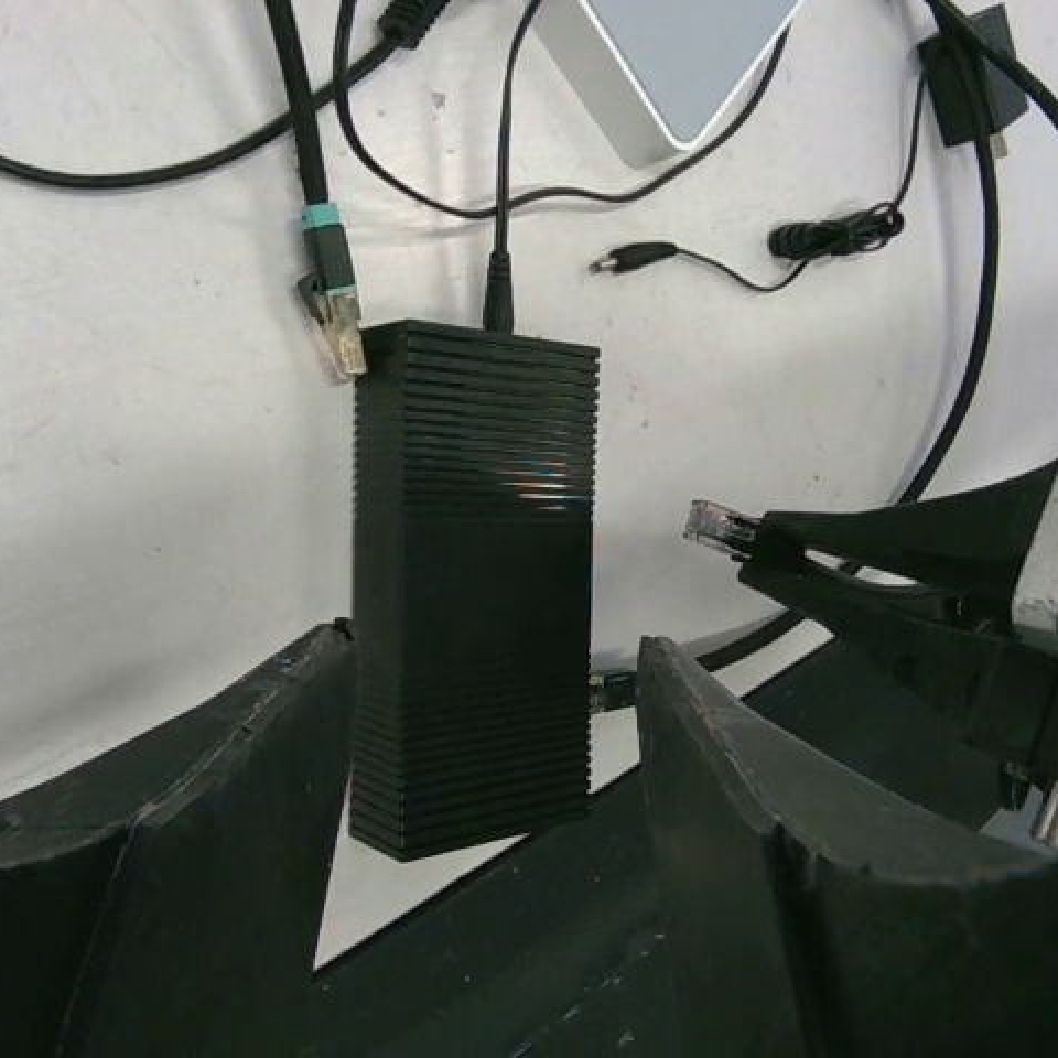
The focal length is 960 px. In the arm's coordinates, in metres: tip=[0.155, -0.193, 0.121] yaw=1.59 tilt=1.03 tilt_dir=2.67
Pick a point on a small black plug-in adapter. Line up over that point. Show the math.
Small black plug-in adapter: pixel (975, 109)
Where the gripper would land: (222, 595)
Error right in the image ≈ 0.316 m
Error up in the image ≈ 0.198 m
Image right, in the arm's axes = (cos(yaw), sin(yaw)) = (cos(1.59), sin(1.59)) = (-0.019, 1.000)
Image up, in the arm's axes = (-sin(yaw), cos(yaw)) = (-1.000, -0.019)
Move = error right × image right + error up × image up = 0.316 × (-0.019, 1.000) + 0.198 × (-1.000, -0.019) = (-0.204, 0.312) m
New position = tip + move = (0.155, -0.193) + (-0.204, 0.312) = (-0.049, 0.119) m
Length of the move = √((-0.204)² + 0.312²) = 0.373 m
Lined up already (within 0.02 m)? 0.373 ≥ 0.02, so no
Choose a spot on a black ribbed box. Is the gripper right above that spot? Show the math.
Black ribbed box: pixel (474, 402)
Where the gripper would land: (222, 595)
Error right in the image ≈ 0.057 m
Error up in the image ≈ 0.051 m
Image right, in the arm's axes = (cos(yaw), sin(yaw)) = (cos(1.59), sin(1.59)) = (-0.019, 1.000)
Image up, in the arm's axes = (-sin(yaw), cos(yaw)) = (-1.000, -0.019)
Move = error right × image right + error up × image up = 0.057 × (-0.019, 1.000) + 0.051 × (-1.000, -0.019) = (-0.052, 0.056) m
New position = tip + move = (0.155, -0.193) + (-0.052, 0.056) = (0.103, -0.137) m
Length of the move = √((-0.052)² + 0.056²) = 0.076 m
Lined up (within 0.02 m)? 0.076 ≥ 0.02, so no
